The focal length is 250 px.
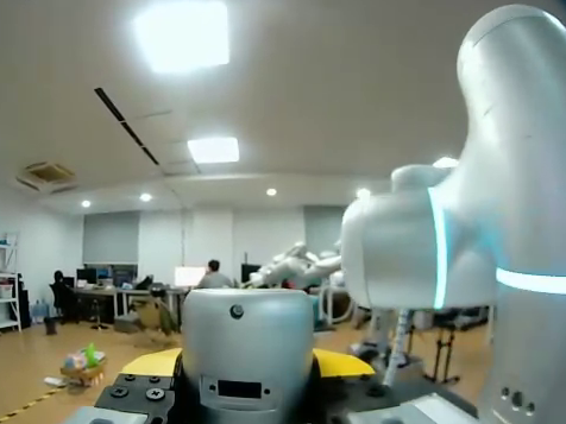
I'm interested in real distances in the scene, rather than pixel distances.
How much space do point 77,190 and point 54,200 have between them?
0.718 metres

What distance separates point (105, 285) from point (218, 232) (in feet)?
8.659

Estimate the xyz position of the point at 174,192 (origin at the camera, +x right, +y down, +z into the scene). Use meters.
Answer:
(-1.916, -0.375, 4.189)

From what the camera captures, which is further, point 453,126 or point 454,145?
point 454,145

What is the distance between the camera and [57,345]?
2008 mm

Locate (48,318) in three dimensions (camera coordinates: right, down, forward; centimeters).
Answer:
(-388.7, 166.3, 252.4)

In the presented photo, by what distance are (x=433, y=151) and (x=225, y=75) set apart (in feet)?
9.668

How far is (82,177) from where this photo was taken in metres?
3.063

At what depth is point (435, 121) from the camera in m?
2.446

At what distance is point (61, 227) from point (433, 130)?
669.6 cm

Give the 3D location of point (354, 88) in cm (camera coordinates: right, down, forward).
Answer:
(69.3, -116.6, 209.8)

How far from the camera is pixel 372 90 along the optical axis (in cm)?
210.4

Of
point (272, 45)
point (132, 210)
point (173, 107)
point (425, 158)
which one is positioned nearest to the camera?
point (272, 45)

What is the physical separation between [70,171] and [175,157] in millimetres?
1753

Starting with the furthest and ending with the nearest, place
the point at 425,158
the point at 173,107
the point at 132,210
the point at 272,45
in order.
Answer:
1. the point at 132,210
2. the point at 425,158
3. the point at 173,107
4. the point at 272,45

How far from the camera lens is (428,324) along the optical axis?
313.7cm

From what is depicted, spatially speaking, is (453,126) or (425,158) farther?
(425,158)

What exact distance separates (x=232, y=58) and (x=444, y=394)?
221.9cm

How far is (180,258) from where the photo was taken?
4515 mm

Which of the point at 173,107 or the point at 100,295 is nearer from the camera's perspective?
the point at 173,107

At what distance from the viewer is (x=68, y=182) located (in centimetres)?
307.0

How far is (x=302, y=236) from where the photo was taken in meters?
4.970

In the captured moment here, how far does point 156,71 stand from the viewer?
64.47 inches
